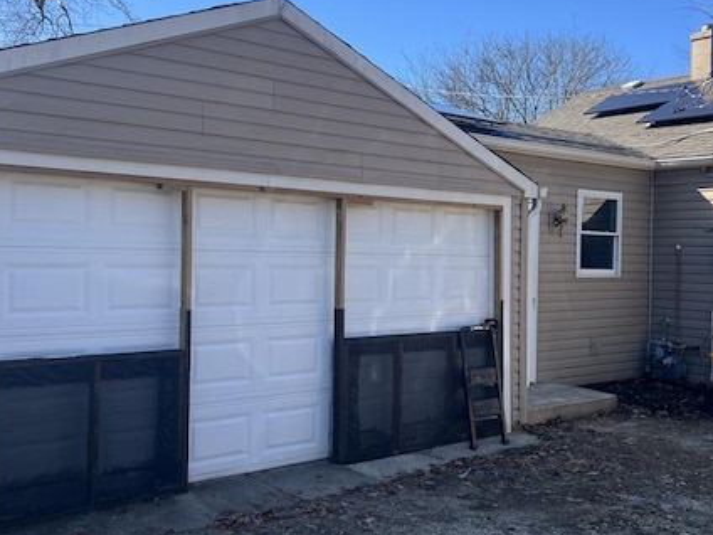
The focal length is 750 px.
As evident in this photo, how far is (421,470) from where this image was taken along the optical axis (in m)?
6.34

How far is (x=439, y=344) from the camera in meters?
7.00

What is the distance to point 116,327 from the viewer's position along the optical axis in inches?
212

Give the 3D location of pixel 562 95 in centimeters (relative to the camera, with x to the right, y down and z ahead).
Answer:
(738, -618, 2627)

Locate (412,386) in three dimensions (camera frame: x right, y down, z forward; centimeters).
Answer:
(51, 106, 679)

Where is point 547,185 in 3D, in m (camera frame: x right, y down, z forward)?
(2.41, -1.03, 9.31)

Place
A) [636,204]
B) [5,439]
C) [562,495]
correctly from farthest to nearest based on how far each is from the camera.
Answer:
[636,204] → [562,495] → [5,439]

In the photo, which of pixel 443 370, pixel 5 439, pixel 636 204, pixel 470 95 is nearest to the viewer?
pixel 5 439

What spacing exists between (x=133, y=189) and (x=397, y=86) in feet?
8.09

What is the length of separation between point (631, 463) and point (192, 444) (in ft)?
12.4

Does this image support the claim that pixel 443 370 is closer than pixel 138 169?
No

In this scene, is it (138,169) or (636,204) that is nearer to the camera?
(138,169)

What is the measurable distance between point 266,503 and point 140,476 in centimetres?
89

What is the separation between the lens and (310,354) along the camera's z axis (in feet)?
20.8

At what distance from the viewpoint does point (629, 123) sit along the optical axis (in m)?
12.0

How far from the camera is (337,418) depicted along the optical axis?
636cm

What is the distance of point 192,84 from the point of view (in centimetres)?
552

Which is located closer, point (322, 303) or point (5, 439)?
point (5, 439)

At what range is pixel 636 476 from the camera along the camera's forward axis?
6224mm

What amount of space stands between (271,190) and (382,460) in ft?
8.21

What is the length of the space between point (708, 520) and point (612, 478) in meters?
1.06

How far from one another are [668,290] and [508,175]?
4.16 m

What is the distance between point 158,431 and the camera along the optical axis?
214 inches
